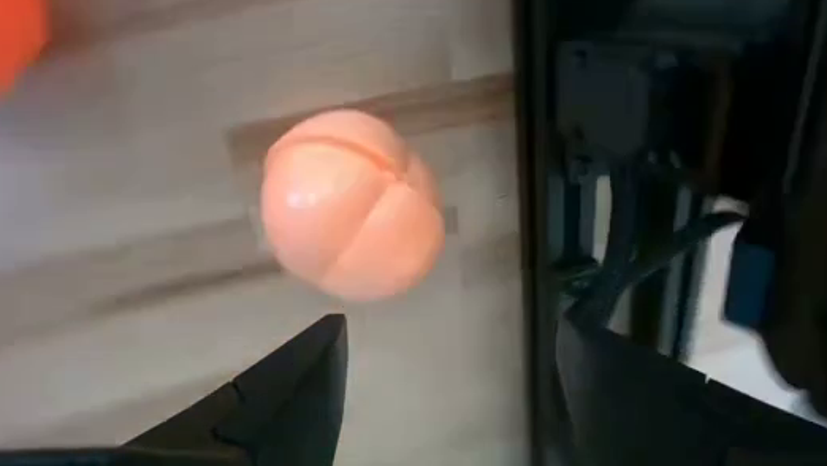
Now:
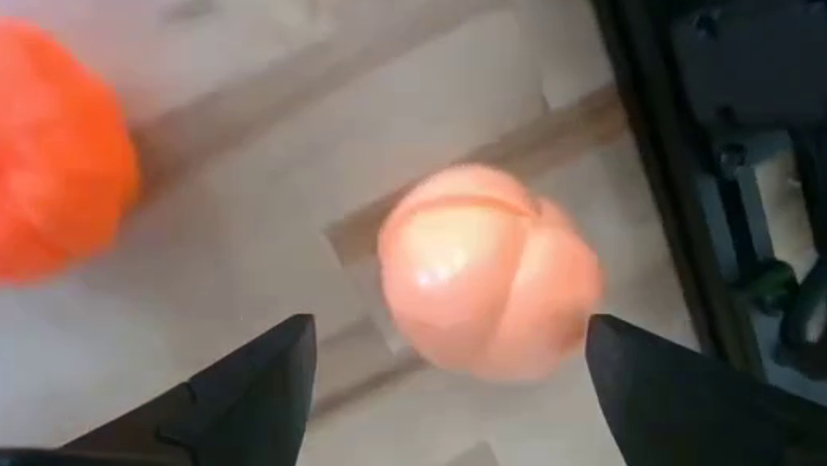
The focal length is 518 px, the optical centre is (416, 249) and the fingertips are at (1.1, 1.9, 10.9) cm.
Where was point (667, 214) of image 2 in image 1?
[524, 196]
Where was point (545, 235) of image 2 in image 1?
[403, 191]
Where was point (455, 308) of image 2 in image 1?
[314, 230]
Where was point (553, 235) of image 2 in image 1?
[410, 192]
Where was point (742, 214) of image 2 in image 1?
[577, 213]
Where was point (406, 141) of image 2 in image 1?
[314, 72]
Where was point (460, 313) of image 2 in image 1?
[317, 234]
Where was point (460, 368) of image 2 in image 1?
[308, 278]
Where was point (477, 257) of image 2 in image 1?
[341, 194]
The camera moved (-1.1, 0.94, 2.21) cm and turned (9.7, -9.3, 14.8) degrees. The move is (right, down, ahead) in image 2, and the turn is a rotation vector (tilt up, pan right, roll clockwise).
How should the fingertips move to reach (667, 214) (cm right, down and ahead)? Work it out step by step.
Match in image 1: (524, 196)
Lens distortion: small
Without the rotation = (524, 196) rotated by (-9.7, 9.3, -14.8) degrees = (607, 245)
Disparity in x = 607 - 667 = -60 px
Pixels from centre = 607 - 416 = 191 px
Depth = (focal length * move right - pixels from centre * move ahead) / disparity = (518 * (-1.1) - 191 * 2.21) / (-60) = (-569.8 - 422.11) / (-60) = -991.91 / (-60) = 16.5 cm
Right of the camera = (x - centre x) * depth / focal length = (667 - 416) * 16.5 / 518 = 8.0 cm
Down from the camera = (y - centre y) * depth / focal length = (214 - 249) * 16.5 / 518 = -1.1 cm
Offset = (right, down, depth) - fingertips = (8.0, -1.1, 16.5) - (1.1, 1.9, 10.9) = (6.9, -3.0, 5.6) cm
Would the fingertips close on that exact spot? no
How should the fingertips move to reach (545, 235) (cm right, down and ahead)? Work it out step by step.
Match in image 1: (403, 191)
Lens distortion: small
Without the rotation = (403, 191) rotated by (-9.7, 9.3, -14.8) degrees = (483, 272)
Disparity in x = 483 - 545 = -62 px
Pixels from centre = 483 - 416 = 67 px
Depth = (focal length * move right - pixels from centre * move ahead) / disparity = (518 * (-1.1) - 67 * 2.21) / (-62) = (-569.8 - 148.07) / (-62) = -717.87 / (-62) = 11.6 cm
Right of the camera = (x - centre x) * depth / focal length = (545 - 416) * 11.6 / 518 = 2.9 cm
Down from the camera = (y - centre y) * depth / focal length = (235 - 249) * 11.6 / 518 = -0.3 cm
Offset = (right, down, depth) - fingertips = (2.9, -0.3, 11.6) - (1.1, 1.9, 10.9) = (1.8, -2.2, 0.7) cm
Would the fingertips close on that exact spot? maybe
